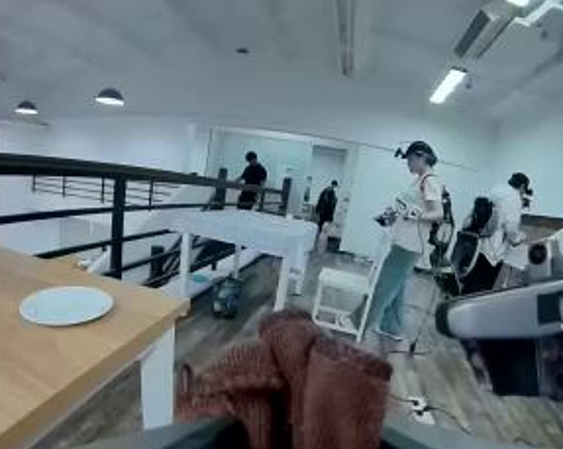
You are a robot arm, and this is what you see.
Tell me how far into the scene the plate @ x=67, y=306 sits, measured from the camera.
The plate @ x=67, y=306 sits about 16.4 in away.
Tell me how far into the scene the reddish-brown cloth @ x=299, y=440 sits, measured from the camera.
The reddish-brown cloth @ x=299, y=440 sits about 2.9 in away.
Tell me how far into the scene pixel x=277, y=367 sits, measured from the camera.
Pixel x=277, y=367 sits about 3.5 in away.
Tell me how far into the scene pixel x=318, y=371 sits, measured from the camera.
Pixel x=318, y=371 sits about 3.1 in away.
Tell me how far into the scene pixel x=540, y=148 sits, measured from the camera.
Pixel x=540, y=148 sits about 130.4 in away.
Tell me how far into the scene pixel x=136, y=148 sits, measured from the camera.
Pixel x=136, y=148 sits about 232.1 in away.
